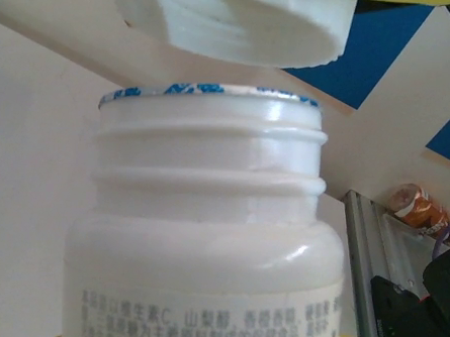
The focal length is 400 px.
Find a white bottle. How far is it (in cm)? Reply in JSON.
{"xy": [204, 285], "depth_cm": 5.0}
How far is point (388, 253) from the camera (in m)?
0.583
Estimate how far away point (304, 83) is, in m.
0.621
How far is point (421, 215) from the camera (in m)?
0.634
